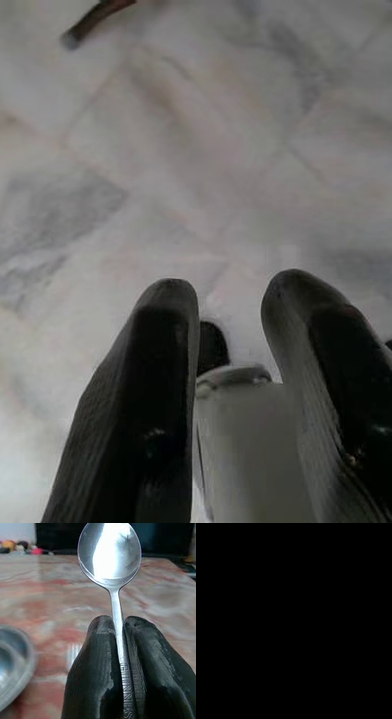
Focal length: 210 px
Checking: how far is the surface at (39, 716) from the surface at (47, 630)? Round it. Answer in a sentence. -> Going straight from the surface at (39, 716) to the surface at (47, 630) covers 6 inches.
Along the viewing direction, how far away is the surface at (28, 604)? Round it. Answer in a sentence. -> The camera is separated from the surface at (28, 604) by 17 inches.
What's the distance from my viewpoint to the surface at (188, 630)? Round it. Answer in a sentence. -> Looking through the camera, the surface at (188, 630) is about 14 inches away.
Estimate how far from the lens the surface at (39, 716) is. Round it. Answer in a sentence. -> Seen from the camera, the surface at (39, 716) lies at a depth of 8 inches.
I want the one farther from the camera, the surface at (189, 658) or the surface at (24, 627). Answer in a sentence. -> From the camera's viewpoint, the farther of the surface at (189, 658) and the surface at (24, 627) is the surface at (24, 627).
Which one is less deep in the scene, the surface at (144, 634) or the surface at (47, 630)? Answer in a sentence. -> In this photo, of the surface at (144, 634) and the surface at (47, 630), the one closer to the camera is the surface at (144, 634).
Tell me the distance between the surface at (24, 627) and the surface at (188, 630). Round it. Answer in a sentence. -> The distance of the surface at (24, 627) from the surface at (188, 630) is about 11 inches.
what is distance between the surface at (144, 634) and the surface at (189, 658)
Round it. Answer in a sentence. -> The surface at (144, 634) and the surface at (189, 658) sit about 10 inches from each other.
